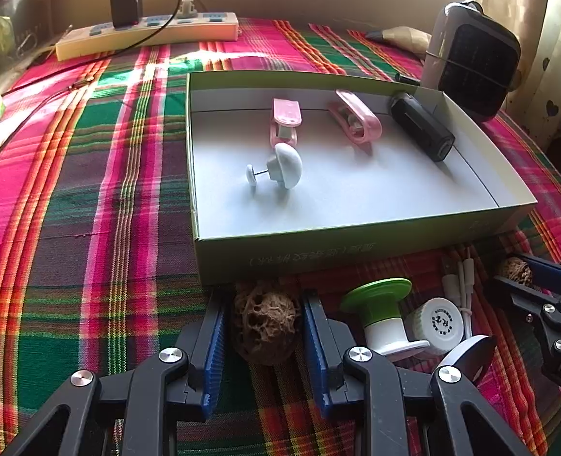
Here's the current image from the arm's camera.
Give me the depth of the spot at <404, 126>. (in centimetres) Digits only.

23.4

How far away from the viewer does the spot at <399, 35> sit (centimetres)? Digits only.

42.2

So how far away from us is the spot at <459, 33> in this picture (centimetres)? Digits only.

22.5

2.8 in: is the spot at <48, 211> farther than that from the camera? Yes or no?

yes

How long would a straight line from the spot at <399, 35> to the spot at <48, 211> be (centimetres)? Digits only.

56.2

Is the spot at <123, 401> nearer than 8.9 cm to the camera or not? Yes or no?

yes

